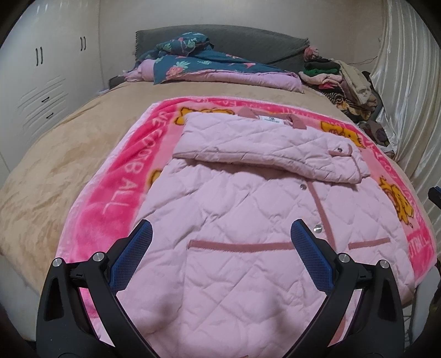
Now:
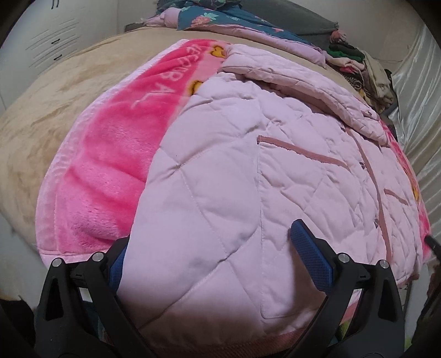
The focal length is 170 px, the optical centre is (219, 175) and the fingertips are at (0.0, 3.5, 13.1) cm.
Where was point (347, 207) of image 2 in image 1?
[272, 292]
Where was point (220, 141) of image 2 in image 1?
[152, 259]
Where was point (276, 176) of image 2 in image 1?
[197, 278]
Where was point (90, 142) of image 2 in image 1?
[80, 241]
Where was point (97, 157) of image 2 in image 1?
[86, 255]
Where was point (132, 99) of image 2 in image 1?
[104, 199]
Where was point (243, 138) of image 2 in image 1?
[173, 249]
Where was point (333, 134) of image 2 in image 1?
[282, 205]
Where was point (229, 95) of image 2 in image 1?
[170, 200]
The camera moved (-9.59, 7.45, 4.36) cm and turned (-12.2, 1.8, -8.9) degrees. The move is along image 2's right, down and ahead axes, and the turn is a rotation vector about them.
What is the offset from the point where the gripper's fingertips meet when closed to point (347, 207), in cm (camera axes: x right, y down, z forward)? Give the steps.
Same point in image 1: (272, 292)
Lens distortion: too large to triangulate
Depth: about 14.1 cm
Right of the camera: about 13.5 cm
Down from the camera: about 3.4 cm
From the fingertips = (right, down, depth) - fingertips = (13.5, 3.4, 14.1) - (0.0, 3.5, 13.1) = (13.5, -0.1, 1.0) cm
Between the fingers? no
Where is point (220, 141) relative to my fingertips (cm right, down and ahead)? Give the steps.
Same point in image 1: (152, 259)
Lens distortion: too large to triangulate
Depth: about 14.6 cm
Right of the camera = (x - centre x) * depth / focal length = (220 - 219) * 14.6 / 170 = 0.1 cm
Down from the camera = (y - centre y) * depth / focal length = (141 - 175) * 14.6 / 170 = -2.9 cm
From the fingertips = (right, down, depth) - fingertips = (0.1, -2.9, 14.6) - (0.0, 3.5, 13.1) = (0.1, -6.4, 1.5) cm
Between the fingers? no
